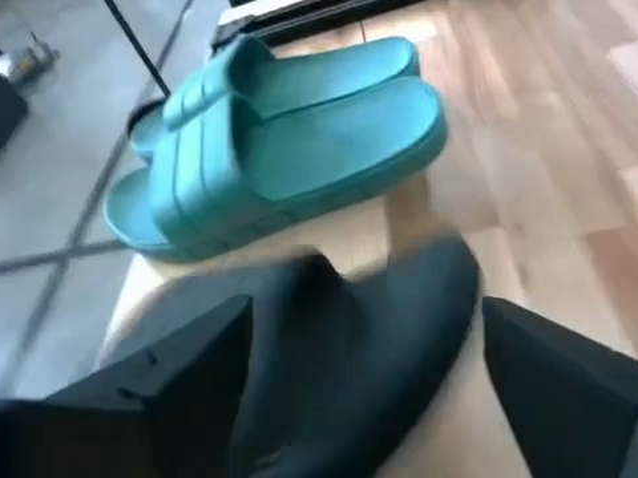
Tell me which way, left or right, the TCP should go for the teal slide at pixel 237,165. left
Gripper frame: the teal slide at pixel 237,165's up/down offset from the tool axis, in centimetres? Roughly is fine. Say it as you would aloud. up one centimetre
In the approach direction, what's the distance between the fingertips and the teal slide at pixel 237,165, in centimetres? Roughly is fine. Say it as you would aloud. seventeen centimetres
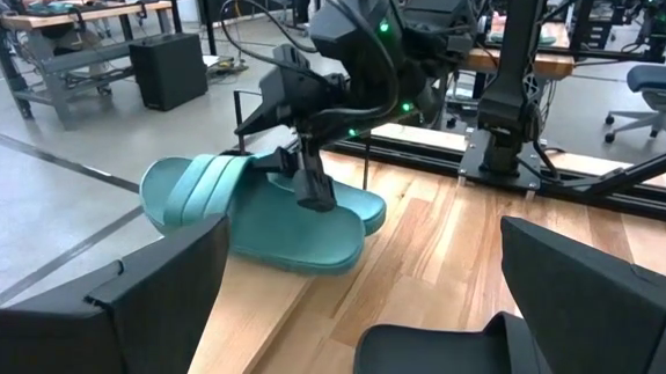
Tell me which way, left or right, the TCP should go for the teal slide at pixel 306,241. left
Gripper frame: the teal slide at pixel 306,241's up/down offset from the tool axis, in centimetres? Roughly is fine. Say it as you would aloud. down sixteen centimetres
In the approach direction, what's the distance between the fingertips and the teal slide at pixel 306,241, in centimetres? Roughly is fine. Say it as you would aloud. twenty-six centimetres
